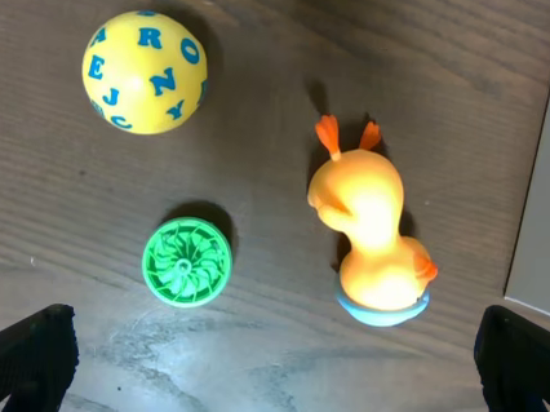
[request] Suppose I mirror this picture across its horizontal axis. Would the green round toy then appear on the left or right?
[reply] Left
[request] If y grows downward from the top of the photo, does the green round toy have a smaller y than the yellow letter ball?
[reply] No
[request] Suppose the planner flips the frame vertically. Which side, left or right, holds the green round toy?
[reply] Left
